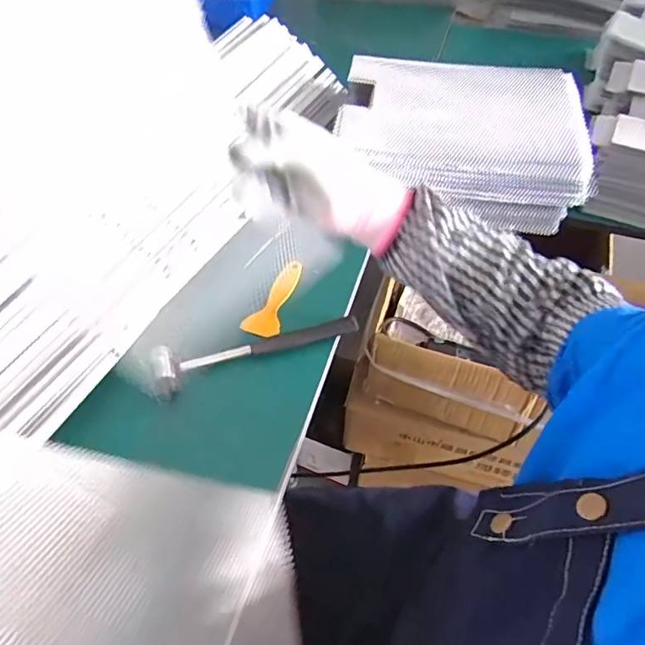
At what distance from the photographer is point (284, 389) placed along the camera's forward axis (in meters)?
0.61

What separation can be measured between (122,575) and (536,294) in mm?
397

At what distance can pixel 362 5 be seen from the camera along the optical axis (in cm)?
112.3

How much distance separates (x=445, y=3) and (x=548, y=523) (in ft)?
4.09

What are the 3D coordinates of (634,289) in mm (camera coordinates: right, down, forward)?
(530, -56, 818)

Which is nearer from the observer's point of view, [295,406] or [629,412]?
[629,412]

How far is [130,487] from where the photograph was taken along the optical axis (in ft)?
1.30

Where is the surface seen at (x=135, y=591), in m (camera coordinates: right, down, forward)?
(-0.132, 0.190, 0.351)

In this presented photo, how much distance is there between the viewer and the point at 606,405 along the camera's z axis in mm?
293

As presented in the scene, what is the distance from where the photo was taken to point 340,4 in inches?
45.28

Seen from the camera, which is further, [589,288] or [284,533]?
[284,533]

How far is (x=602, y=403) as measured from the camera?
29.7 centimetres

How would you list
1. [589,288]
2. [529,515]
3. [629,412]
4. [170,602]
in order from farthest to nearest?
[589,288], [170,602], [529,515], [629,412]

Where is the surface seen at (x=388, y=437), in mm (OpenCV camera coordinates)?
(127, 220, 936)

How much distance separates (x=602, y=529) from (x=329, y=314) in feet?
1.78

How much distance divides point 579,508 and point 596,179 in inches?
23.07

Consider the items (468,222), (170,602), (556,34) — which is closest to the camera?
(170,602)

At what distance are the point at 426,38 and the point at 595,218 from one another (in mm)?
736

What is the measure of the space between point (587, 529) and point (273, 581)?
257mm

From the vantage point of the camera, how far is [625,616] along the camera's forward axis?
221mm

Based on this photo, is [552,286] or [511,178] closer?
[552,286]

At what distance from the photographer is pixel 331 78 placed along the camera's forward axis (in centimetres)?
85.8

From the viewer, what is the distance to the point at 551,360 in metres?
0.41
